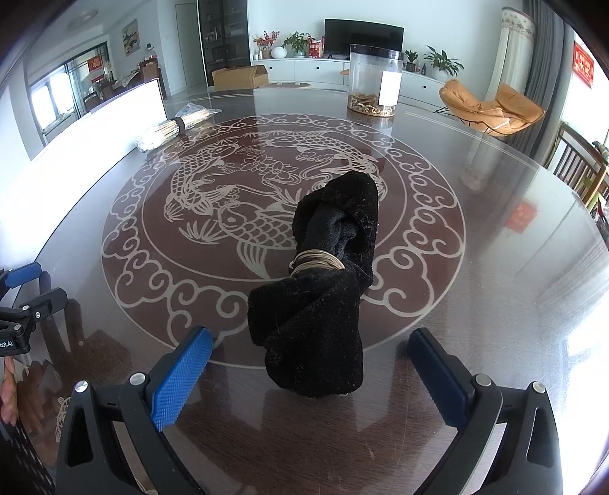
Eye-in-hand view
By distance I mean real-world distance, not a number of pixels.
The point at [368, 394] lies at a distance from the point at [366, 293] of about 0.05 m.
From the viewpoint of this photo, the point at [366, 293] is 0.13 m away.
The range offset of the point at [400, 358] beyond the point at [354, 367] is 0.03 m.
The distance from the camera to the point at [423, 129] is 0.28 m.
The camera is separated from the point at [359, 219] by 0.10 m.
